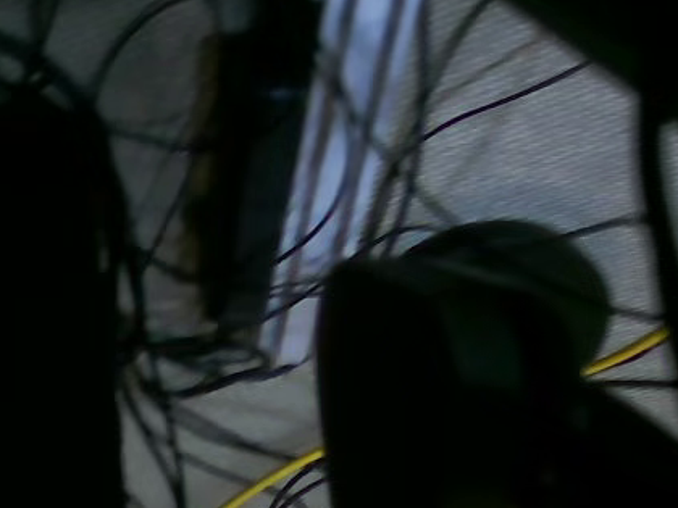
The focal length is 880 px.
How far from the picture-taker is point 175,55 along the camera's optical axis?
626 mm

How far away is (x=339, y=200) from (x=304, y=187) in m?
0.032

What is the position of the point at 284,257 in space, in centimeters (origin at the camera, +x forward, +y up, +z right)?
(69.5, -0.3, -4.3)

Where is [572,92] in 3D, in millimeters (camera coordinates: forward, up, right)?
(735, 113, 159)

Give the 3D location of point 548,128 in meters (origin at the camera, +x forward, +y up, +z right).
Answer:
(0.741, 0.090, 0.145)

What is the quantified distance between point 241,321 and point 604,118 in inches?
12.03

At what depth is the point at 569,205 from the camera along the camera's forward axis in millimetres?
777

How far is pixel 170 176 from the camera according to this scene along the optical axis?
65.8 cm

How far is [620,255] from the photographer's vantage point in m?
0.813

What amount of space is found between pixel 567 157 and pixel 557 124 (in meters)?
0.029

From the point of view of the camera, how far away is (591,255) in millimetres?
807

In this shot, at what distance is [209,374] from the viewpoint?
0.735 meters

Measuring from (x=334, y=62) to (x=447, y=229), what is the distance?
18.8cm

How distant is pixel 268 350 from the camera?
73.5 centimetres

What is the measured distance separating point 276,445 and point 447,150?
0.301 metres

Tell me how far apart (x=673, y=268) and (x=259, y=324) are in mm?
469

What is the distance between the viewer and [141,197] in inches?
25.97

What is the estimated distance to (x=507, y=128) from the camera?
0.731m
